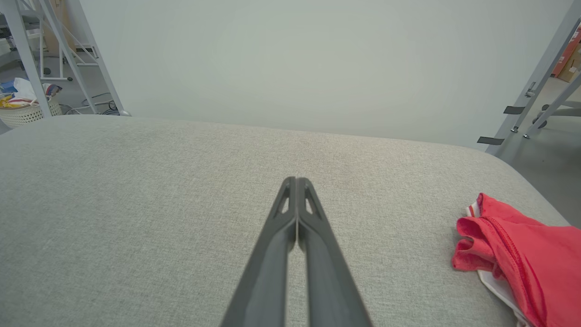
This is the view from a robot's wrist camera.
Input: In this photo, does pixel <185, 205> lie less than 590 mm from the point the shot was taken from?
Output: yep
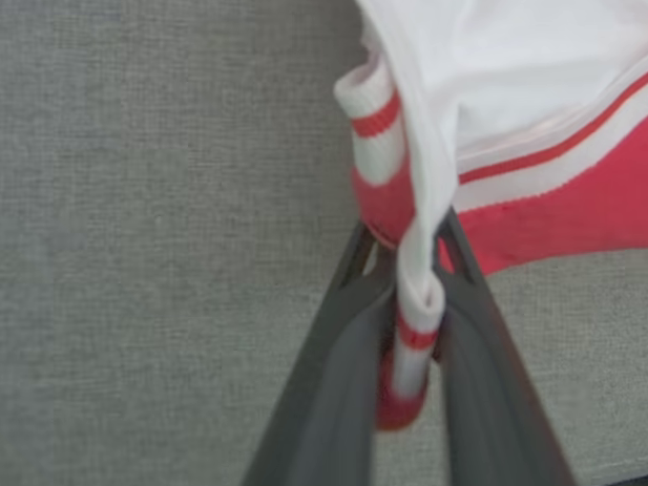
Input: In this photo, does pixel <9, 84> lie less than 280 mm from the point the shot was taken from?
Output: yep
